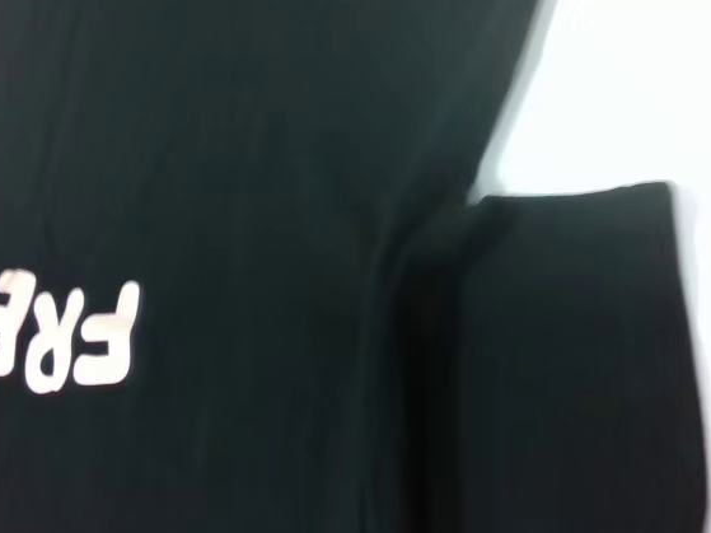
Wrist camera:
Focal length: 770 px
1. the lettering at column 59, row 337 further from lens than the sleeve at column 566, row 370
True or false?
True.
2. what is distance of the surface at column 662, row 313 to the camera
Around 23.6 centimetres.
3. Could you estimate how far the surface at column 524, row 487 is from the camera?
Around 24.2 centimetres.
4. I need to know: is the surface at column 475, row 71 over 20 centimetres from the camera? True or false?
True.
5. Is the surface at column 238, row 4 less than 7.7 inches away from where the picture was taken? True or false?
False.
